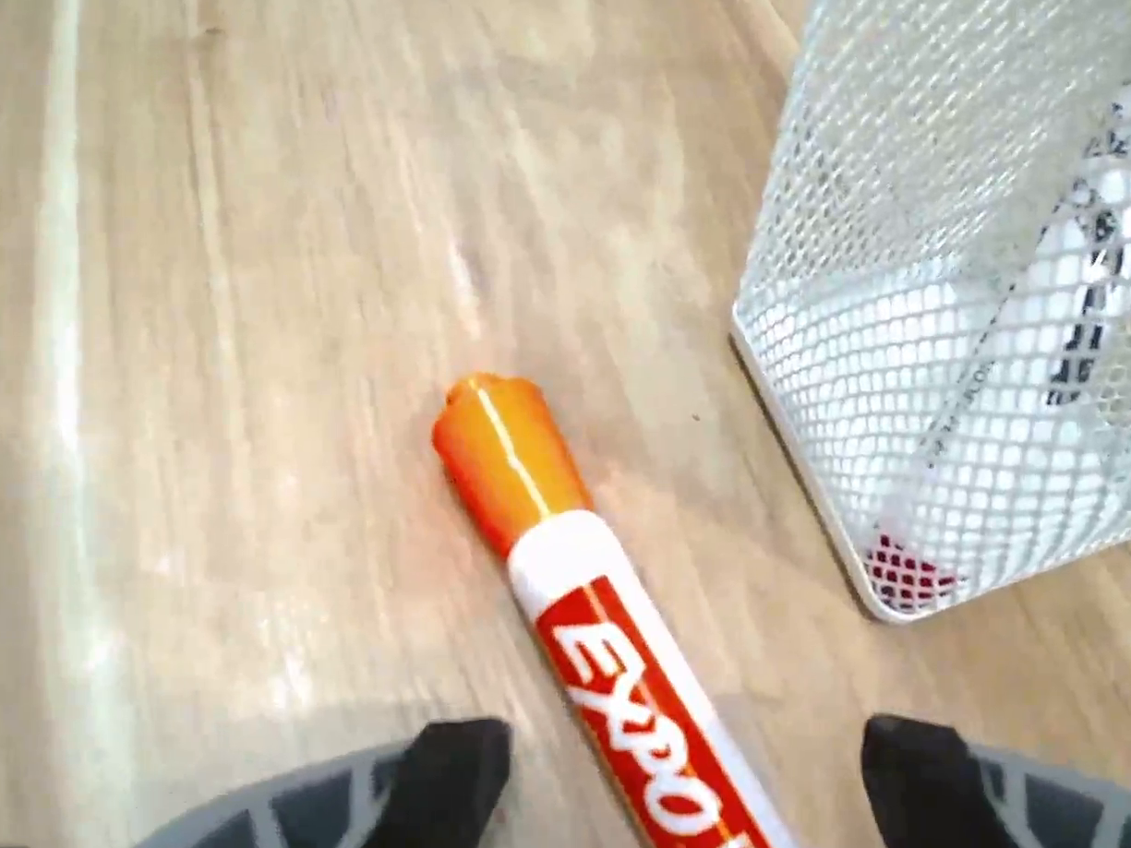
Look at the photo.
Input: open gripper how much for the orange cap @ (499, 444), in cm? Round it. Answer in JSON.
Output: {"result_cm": 2}
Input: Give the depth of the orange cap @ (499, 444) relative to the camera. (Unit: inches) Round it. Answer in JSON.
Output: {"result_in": 5}
